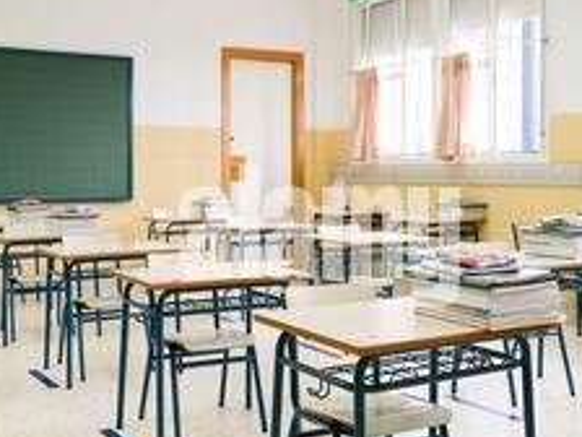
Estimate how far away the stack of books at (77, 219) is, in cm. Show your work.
Edges: (47, 218), (100, 219)
Physical size ~ 38.1 cm
Size in the image = sqrt((100 - 47)**2 + (219 - 218)**2) = 53 px
Focal length ~ 870 px
Distance = focal length * physical size / size in the image = 870 * 38.1 / 53 = 625.4 cm
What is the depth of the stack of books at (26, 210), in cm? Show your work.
Edges: (7, 208), (50, 208)
Physical size ~ 31.1 cm
Size in the image = 50 - 7 = 43 px
Distance = focal length * physical size / size in the image = 870 * 31.1 / 43 = 629.2 cm
